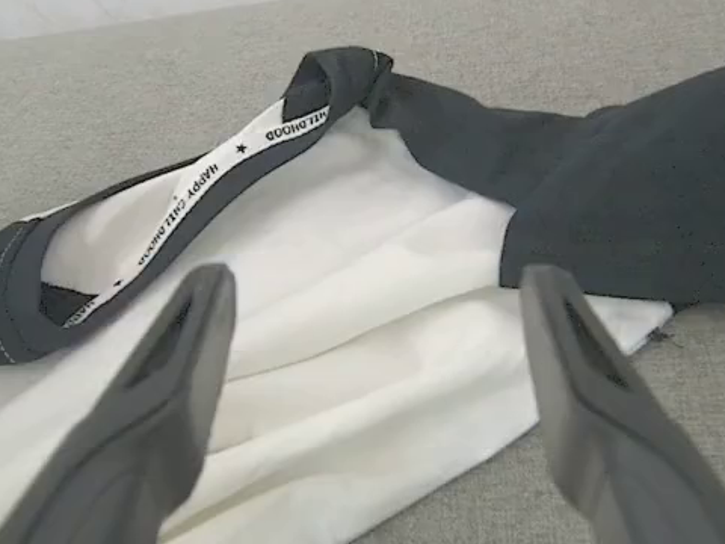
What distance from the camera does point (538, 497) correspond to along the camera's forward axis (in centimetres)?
21.7

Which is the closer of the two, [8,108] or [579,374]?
[579,374]

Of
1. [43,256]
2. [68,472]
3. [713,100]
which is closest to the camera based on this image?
[68,472]

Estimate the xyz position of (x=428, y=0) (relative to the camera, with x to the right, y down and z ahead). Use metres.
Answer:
(0.039, -0.160, 0.429)

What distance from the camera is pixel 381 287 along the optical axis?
250mm

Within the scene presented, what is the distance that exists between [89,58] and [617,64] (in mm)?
323

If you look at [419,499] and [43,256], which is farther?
[43,256]

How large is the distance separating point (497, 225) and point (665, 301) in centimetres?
6.1

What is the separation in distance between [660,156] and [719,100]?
24 millimetres

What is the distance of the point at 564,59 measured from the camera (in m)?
0.348

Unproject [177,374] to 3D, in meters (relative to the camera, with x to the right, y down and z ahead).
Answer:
(-0.021, 0.012, 0.087)

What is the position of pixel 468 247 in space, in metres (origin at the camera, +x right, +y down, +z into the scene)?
(0.037, -0.008, 0.258)

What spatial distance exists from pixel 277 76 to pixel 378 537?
25.3cm

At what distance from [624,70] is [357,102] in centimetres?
12.7

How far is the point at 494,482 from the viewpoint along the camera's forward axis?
22.2cm

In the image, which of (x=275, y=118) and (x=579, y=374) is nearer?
(x=579, y=374)

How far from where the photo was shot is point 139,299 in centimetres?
29.1

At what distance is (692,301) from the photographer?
9.13 inches

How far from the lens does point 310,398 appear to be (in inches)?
9.37

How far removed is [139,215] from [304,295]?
9.9 cm

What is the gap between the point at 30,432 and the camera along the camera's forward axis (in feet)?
0.839

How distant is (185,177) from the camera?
0.311 metres

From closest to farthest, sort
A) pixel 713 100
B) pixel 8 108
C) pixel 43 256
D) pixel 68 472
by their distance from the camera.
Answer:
pixel 68 472
pixel 713 100
pixel 43 256
pixel 8 108
